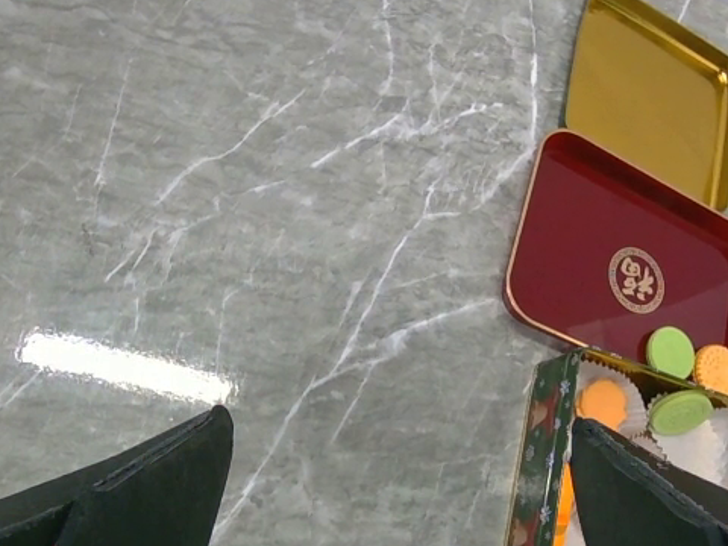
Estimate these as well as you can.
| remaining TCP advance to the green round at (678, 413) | 164 mm. |
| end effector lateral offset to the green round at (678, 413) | Right 190 mm. |
